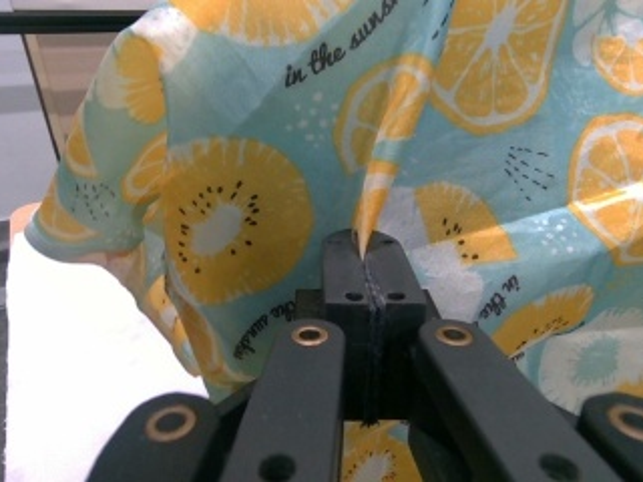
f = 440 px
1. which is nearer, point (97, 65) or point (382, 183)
point (382, 183)
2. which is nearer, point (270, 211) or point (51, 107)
point (270, 211)
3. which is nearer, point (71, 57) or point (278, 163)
point (278, 163)
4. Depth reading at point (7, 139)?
~1.24 m
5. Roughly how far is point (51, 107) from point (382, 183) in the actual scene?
~1.49 m
